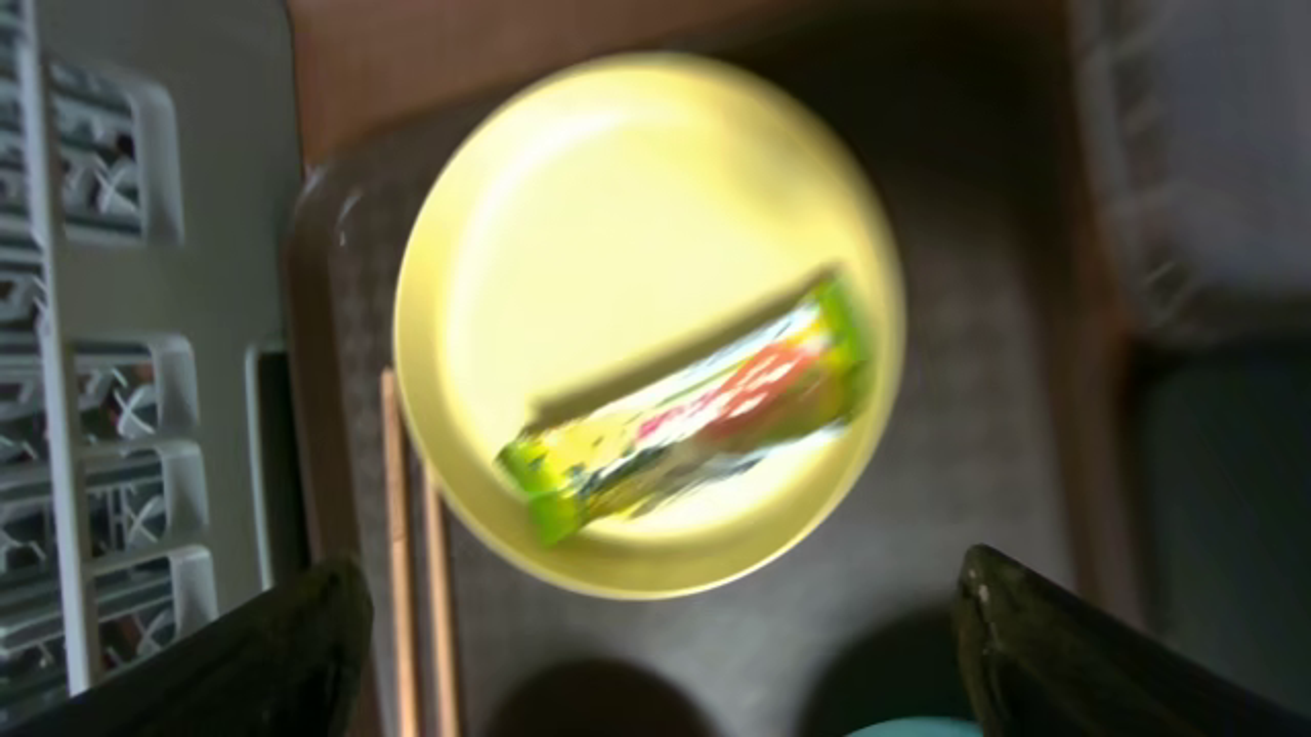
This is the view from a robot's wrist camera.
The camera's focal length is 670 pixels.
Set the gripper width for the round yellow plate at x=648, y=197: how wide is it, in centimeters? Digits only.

18.7

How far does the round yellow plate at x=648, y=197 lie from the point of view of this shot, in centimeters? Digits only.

23.8

